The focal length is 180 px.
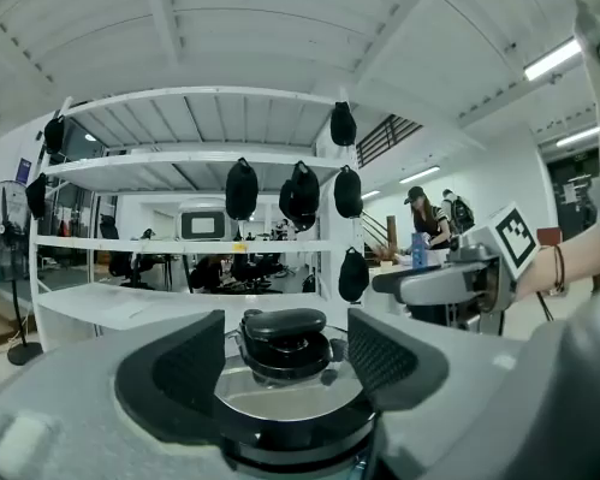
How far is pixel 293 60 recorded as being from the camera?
1381 mm

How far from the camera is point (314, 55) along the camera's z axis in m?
1.34

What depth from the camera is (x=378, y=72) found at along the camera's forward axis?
1525 mm

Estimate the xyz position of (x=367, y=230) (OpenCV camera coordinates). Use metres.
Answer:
(1.911, -0.256, 5.007)

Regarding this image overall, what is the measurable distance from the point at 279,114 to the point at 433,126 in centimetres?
264.9

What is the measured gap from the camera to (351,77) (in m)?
1.57

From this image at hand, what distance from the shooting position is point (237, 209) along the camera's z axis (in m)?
0.74

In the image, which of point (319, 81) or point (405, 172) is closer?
point (319, 81)

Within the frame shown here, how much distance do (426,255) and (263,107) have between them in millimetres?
1643

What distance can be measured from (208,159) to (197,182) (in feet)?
1.44

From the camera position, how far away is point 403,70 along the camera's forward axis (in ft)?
4.68

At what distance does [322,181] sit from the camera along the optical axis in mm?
1101

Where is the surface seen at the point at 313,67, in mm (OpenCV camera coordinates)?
(162, -1819, 1449)

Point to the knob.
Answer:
[286, 339]

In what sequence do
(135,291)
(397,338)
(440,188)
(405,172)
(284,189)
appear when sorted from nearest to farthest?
(397,338) → (284,189) → (135,291) → (440,188) → (405,172)

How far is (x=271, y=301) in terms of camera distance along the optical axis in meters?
1.24

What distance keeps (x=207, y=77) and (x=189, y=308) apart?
2033mm

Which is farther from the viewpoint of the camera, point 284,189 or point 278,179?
point 278,179
